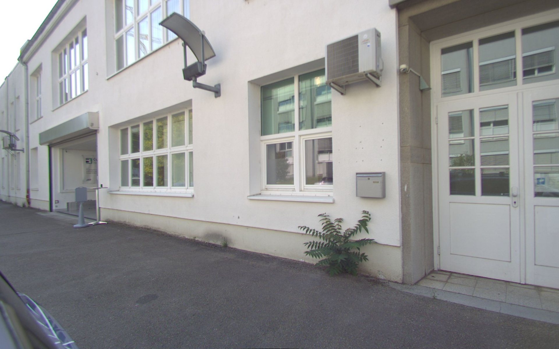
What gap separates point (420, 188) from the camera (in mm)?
3656

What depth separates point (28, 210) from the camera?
15.8 m

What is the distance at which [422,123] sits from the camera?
3797 mm

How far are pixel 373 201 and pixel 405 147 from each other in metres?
0.78

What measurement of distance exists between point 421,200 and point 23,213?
1769 cm

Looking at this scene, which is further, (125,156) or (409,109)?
(125,156)

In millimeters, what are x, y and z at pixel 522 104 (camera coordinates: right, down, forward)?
(3020, -815, 3543)

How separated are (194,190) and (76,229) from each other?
4.49 metres

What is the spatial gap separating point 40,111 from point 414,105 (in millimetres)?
19234

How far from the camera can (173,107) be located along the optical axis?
7277 millimetres

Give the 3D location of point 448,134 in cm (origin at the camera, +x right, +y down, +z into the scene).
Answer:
(240, -53, 402)

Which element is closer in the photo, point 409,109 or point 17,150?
point 409,109

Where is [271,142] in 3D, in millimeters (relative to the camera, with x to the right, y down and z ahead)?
(-64, -570, 5520)

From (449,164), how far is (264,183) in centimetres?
306

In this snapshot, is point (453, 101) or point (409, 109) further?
point (453, 101)

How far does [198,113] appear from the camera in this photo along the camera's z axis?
633 centimetres

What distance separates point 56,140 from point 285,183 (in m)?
11.9

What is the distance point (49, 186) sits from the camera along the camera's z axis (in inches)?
559

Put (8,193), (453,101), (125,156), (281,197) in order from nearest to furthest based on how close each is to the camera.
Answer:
1. (453,101)
2. (281,197)
3. (125,156)
4. (8,193)

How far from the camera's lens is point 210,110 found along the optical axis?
6073 mm

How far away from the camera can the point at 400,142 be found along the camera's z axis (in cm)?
360

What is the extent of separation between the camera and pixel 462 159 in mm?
3979

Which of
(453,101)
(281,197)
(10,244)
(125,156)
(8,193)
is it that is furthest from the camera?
(8,193)
